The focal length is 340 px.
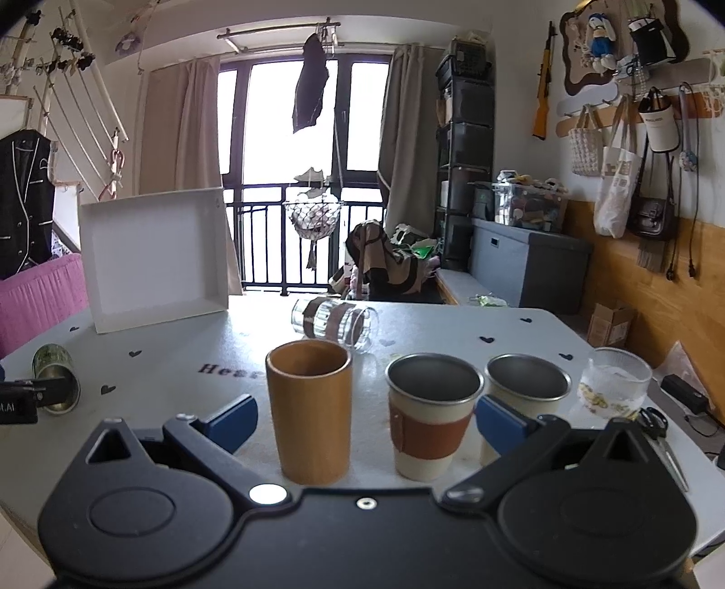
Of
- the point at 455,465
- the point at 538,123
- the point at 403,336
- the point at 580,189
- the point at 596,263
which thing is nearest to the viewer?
the point at 455,465

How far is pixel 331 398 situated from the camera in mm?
239

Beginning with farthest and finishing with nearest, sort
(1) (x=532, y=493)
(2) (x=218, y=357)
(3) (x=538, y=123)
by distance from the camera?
(3) (x=538, y=123) > (2) (x=218, y=357) > (1) (x=532, y=493)

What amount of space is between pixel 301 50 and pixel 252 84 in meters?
0.499

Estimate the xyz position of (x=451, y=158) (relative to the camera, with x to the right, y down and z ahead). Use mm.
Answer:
(481, -920, 1813)

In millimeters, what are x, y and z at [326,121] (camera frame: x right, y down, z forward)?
(-350, -1515, 2328)

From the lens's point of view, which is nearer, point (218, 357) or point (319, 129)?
point (218, 357)

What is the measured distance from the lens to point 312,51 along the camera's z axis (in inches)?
58.32

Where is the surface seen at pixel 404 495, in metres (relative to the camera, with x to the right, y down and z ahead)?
(0.006, 0.034, 0.057)

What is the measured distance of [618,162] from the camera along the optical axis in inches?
35.38

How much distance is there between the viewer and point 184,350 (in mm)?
483

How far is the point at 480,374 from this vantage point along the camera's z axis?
10.56 inches

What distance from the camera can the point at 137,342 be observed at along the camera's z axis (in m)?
0.488

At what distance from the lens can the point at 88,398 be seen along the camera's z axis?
0.323 metres

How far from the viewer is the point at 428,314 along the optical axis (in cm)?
68.7

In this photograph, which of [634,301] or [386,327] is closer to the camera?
[386,327]

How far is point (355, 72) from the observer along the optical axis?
2181 millimetres

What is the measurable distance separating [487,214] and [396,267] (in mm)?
576

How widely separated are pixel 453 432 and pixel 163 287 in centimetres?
68.0

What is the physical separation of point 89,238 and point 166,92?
101.92 inches

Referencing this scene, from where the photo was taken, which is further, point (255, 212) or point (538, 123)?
point (255, 212)

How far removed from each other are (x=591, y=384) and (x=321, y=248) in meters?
2.513

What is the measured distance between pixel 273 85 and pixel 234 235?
1.317 metres
